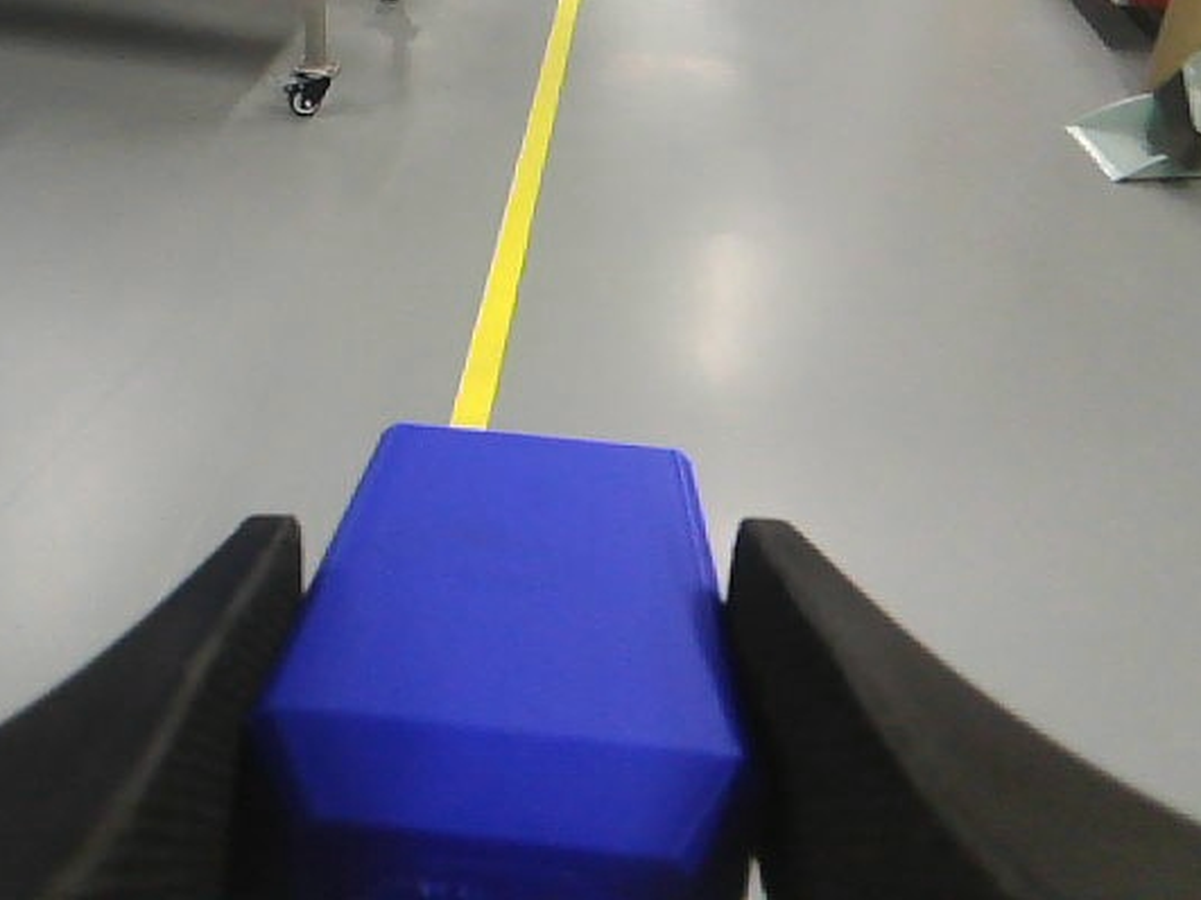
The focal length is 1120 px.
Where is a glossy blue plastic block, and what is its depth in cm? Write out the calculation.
Position in the image: (494, 717)
Endpoints: (283, 663), (724, 663)
Size in pixels = 724 - 283 = 441 px
True size ~ 4.2 cm
Distance from the camera = focal length * true size / size in pixels = 1120 * 4.2 / 441 = 10.7 cm
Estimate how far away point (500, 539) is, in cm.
14.6
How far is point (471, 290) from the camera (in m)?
1.913
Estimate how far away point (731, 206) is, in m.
2.201
